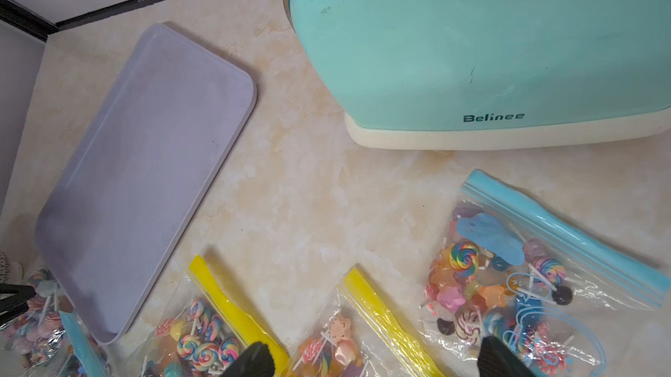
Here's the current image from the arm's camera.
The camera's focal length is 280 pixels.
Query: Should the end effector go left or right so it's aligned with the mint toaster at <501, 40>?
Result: right
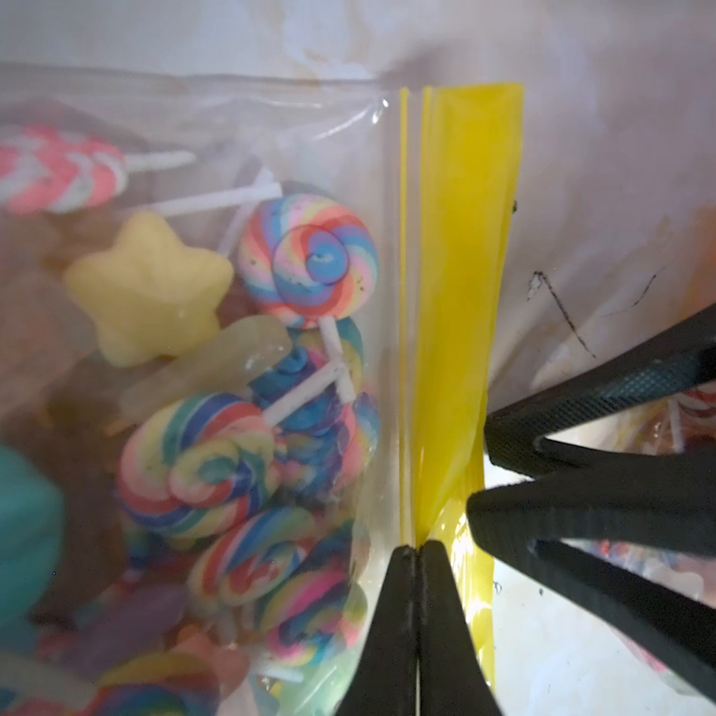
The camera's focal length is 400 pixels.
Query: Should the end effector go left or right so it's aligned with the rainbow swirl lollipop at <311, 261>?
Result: left
